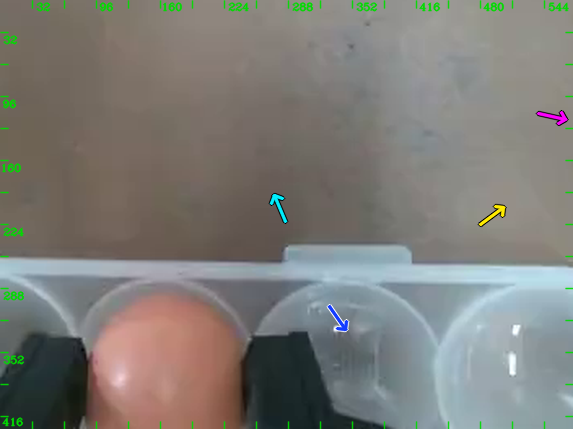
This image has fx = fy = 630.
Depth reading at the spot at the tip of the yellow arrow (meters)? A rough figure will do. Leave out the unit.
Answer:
0.19
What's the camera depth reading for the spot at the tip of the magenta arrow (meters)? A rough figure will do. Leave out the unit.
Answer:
0.19
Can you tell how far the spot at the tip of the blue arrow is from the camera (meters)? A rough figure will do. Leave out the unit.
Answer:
0.18
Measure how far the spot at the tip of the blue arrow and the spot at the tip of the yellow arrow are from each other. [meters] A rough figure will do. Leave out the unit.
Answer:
0.06
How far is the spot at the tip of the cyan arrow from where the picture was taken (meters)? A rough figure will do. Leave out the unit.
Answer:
0.19
